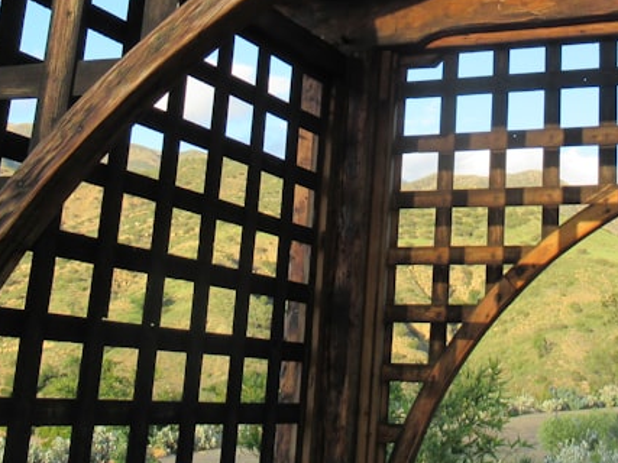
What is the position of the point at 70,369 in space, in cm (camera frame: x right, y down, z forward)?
(-415, 239, 2024)

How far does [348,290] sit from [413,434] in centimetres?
54

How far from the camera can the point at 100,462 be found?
9.43 meters

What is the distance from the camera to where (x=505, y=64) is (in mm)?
3552

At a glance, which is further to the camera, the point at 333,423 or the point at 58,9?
the point at 333,423

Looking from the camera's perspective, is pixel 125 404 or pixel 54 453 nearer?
pixel 125 404

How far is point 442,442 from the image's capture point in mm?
4839

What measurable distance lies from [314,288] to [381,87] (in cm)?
74

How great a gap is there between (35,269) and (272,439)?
3.71ft

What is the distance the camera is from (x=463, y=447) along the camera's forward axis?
486 centimetres

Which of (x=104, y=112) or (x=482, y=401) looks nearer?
(x=104, y=112)

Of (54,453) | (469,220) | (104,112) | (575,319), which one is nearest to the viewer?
(104,112)

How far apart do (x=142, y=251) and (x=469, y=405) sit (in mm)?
2484

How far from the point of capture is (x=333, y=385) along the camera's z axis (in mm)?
3694

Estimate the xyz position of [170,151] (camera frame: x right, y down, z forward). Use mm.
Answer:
(-371, -222, 2980)

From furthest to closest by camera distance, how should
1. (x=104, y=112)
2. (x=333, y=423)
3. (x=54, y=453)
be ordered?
(x=54, y=453)
(x=333, y=423)
(x=104, y=112)

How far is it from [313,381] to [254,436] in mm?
364

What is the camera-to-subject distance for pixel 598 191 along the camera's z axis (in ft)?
10.9

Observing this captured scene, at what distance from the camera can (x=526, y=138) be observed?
3.53 meters

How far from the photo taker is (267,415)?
3.48m

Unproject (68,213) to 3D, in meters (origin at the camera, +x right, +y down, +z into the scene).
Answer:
(-6.91, -0.61, 32.79)

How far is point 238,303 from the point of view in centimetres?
332

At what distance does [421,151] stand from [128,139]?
1320 mm
